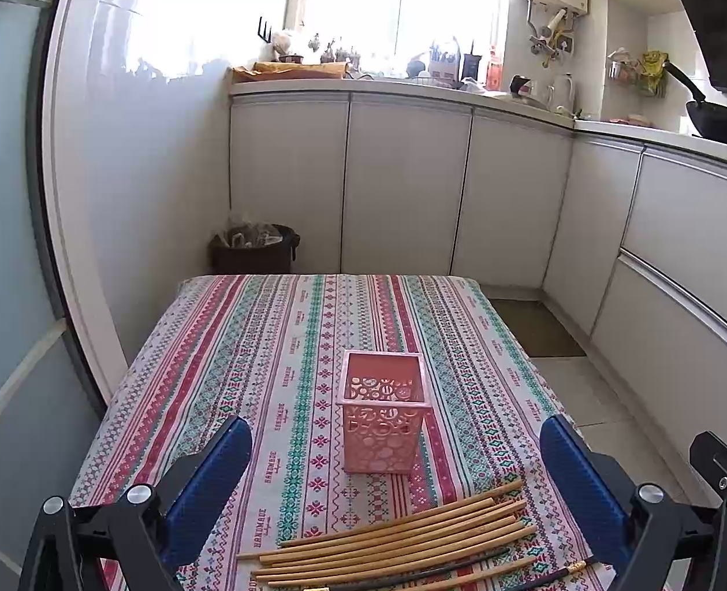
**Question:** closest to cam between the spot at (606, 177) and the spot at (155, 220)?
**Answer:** the spot at (155, 220)

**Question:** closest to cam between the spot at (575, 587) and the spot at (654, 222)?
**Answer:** the spot at (575, 587)

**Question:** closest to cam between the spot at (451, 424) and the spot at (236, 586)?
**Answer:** the spot at (236, 586)

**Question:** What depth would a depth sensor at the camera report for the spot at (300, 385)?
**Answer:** about 439 millimeters

